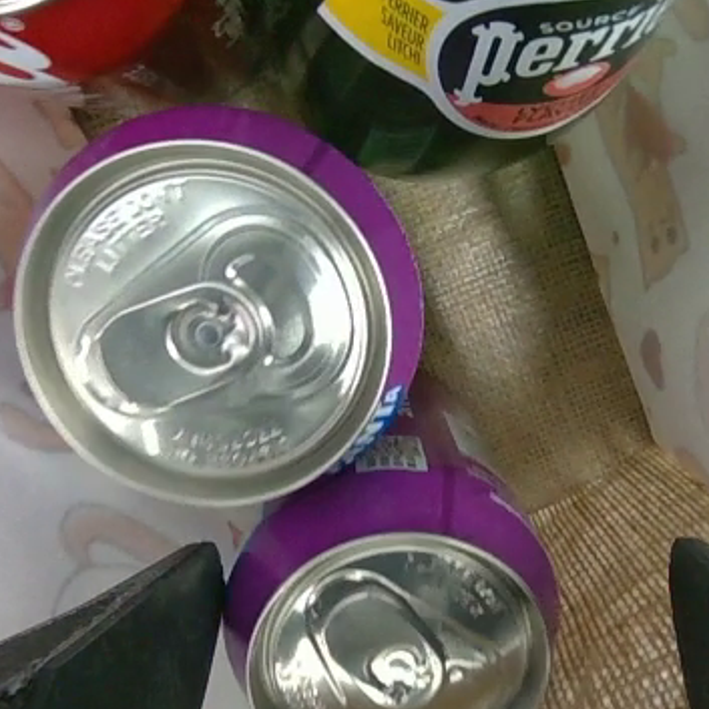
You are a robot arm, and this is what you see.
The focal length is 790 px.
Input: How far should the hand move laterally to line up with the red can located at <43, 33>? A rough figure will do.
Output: Left: 5 centimeters.
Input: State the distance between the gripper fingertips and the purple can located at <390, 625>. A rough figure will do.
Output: Roughly 2 centimeters.
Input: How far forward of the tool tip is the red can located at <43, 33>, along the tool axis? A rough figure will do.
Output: Roughly 3 centimeters.
